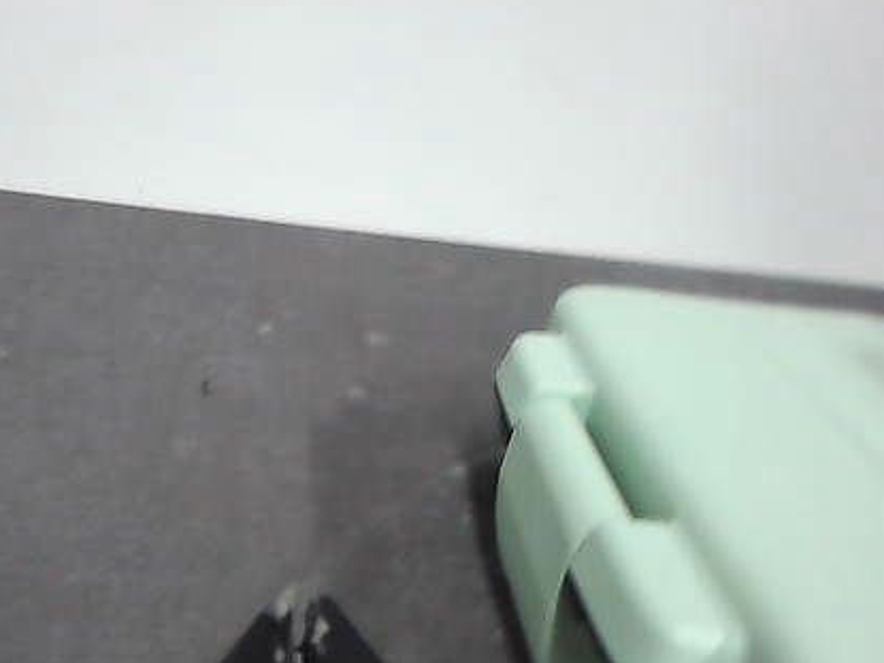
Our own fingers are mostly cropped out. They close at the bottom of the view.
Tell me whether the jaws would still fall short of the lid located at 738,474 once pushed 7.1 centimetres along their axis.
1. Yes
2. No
1. Yes
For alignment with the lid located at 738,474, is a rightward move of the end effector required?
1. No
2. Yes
2. Yes
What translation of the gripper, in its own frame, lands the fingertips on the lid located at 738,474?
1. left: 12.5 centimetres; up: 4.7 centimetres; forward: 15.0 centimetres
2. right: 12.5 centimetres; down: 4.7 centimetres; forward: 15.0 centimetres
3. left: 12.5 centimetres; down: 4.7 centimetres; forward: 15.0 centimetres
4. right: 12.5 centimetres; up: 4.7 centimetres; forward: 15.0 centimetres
2. right: 12.5 centimetres; down: 4.7 centimetres; forward: 15.0 centimetres
